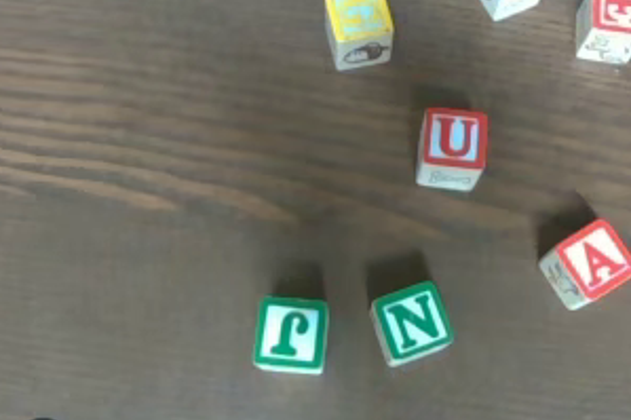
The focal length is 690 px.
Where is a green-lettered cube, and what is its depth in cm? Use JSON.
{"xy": [292, 321], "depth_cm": 30.2}
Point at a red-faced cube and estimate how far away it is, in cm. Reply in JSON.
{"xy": [587, 266], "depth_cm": 31.6}
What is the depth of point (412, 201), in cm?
35.3
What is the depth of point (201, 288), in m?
0.335
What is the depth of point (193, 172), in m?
0.352
